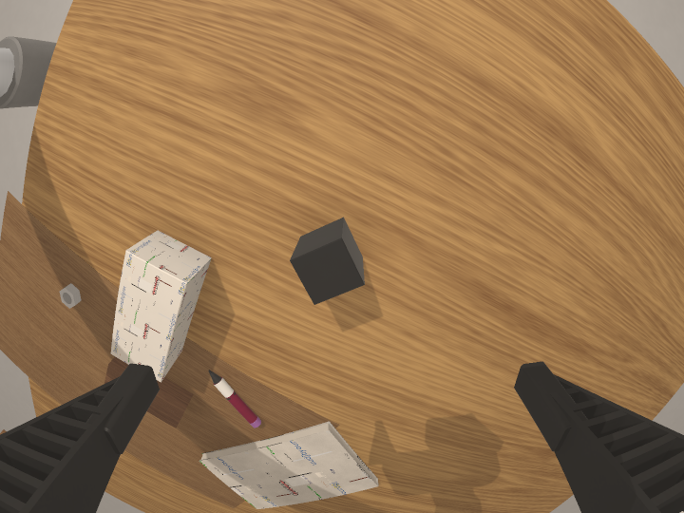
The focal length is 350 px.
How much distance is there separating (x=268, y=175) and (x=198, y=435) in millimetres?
379

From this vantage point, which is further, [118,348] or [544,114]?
[118,348]

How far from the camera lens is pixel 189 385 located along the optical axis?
394 mm

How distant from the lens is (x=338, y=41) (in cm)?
25.8

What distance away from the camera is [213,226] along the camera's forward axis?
32.0 centimetres

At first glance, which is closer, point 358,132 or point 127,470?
point 358,132

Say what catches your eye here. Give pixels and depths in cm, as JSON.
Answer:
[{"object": "nut", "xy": [68, 297], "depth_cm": 35.1}, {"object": "marker", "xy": [235, 400], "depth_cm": 38.2}, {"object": "box", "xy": [157, 301], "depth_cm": 28.2}, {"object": "book", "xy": [292, 467], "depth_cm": 42.4}, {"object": "block", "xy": [329, 261], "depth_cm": 26.2}]

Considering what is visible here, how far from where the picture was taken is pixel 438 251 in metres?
0.322

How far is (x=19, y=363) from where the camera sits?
1.361 ft

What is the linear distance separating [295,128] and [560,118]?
0.813 ft

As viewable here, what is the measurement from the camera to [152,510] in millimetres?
552

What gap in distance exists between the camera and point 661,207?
0.294 metres

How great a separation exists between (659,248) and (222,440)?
2.079ft

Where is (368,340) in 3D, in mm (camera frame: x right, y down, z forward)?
(27, 88, 360)

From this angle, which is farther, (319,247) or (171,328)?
(171,328)

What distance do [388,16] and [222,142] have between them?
182 millimetres

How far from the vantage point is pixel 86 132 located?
0.285m

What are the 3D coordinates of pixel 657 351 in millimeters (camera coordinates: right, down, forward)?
(478, 143, 368)
